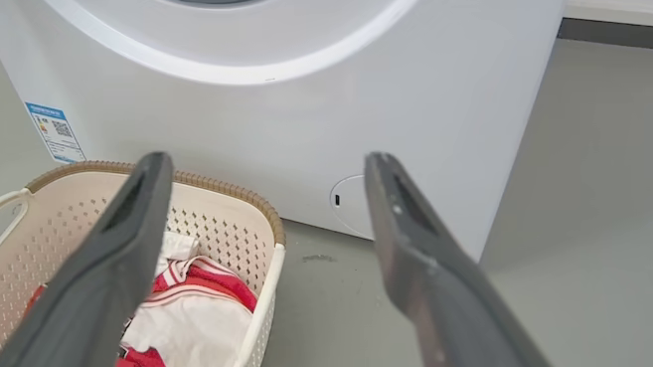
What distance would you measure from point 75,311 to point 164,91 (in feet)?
1.60

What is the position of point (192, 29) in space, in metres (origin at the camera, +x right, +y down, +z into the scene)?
(-0.136, -0.157, 0.473)

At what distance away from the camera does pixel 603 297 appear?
600 millimetres

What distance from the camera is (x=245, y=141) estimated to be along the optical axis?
0.54 m

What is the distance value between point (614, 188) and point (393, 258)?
2.374 ft

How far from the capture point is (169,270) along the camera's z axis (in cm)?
53.0

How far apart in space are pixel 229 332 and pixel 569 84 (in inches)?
27.85

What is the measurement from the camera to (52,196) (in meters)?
0.52

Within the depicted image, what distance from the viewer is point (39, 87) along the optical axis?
0.58 meters

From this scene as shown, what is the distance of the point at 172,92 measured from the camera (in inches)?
20.37

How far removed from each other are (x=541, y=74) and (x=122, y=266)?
392 mm

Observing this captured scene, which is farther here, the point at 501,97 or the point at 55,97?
the point at 55,97

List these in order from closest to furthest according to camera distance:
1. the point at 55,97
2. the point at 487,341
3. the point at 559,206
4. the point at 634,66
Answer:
1. the point at 487,341
2. the point at 55,97
3. the point at 559,206
4. the point at 634,66

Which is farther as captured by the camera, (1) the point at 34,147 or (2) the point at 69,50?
(1) the point at 34,147

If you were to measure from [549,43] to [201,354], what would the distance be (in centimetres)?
40.8

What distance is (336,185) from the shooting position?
552mm

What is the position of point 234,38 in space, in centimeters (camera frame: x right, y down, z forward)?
(-9.1, -14.4, 46.6)

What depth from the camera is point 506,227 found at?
0.67 meters

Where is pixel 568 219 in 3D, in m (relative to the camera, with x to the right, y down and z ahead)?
(0.306, 0.043, 0.678)

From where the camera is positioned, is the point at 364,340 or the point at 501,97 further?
the point at 364,340

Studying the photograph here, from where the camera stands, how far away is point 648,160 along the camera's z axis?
2.459ft

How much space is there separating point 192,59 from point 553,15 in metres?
0.33

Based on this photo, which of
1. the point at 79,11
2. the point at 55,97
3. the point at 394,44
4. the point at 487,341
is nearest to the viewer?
the point at 487,341
